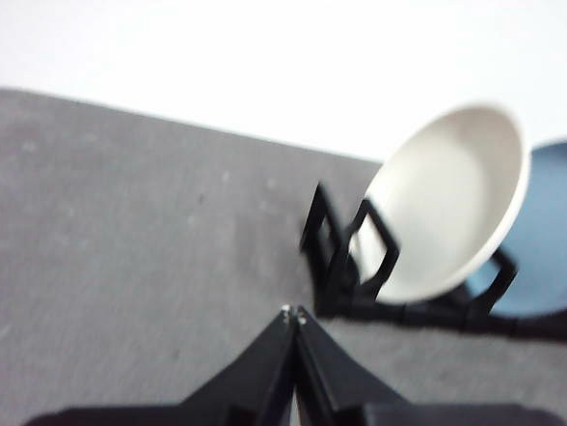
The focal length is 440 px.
Relative to my fingers, the blue plate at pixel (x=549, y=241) is on my right.
The fingertips would draw even with the blue plate after a forward move of 29 cm.
